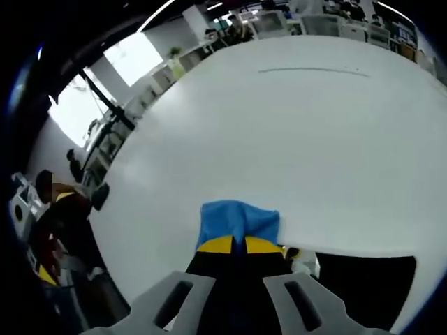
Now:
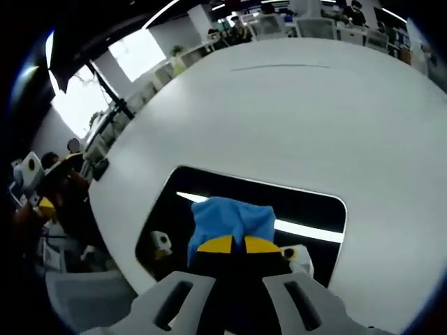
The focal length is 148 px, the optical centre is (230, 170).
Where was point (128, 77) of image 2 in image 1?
[126, 81]
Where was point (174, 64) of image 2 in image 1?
[173, 66]
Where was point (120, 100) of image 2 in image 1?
[117, 108]
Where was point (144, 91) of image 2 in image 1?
[143, 94]
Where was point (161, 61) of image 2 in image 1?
[159, 64]
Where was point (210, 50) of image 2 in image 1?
[209, 51]
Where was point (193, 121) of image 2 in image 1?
[227, 146]
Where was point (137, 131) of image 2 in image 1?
[139, 149]
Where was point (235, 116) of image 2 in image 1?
[296, 145]
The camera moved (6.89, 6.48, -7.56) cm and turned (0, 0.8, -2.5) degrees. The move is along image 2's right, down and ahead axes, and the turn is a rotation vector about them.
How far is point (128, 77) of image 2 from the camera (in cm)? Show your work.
In image 1: (126, 81)
Lens distortion: too large to triangulate
Estimated depth ≈ 302.0 cm
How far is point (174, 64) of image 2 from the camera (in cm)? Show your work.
In image 1: (173, 66)
Lens distortion: too large to triangulate
Estimated depth ≈ 289.4 cm
